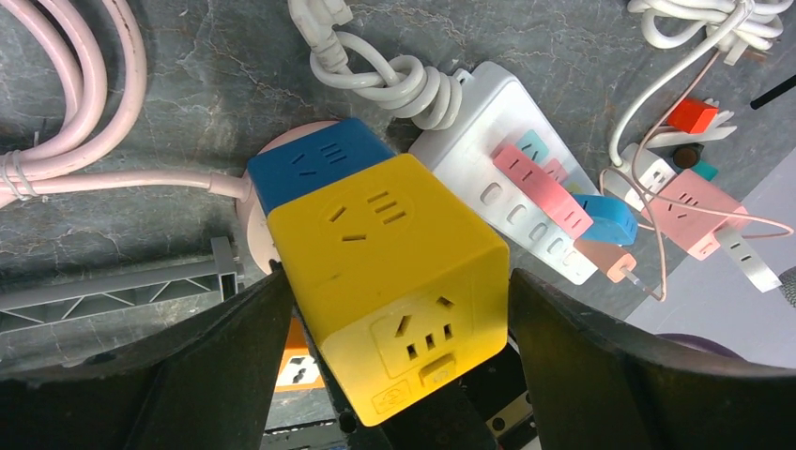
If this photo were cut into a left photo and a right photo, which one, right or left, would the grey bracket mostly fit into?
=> Left
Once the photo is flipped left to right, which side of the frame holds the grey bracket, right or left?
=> Right
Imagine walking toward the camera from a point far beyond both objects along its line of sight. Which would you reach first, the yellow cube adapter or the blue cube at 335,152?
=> The blue cube
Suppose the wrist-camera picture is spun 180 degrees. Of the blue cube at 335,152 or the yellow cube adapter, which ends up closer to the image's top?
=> The yellow cube adapter
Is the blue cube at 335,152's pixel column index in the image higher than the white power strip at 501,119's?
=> No
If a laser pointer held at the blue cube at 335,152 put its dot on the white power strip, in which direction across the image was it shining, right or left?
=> Right
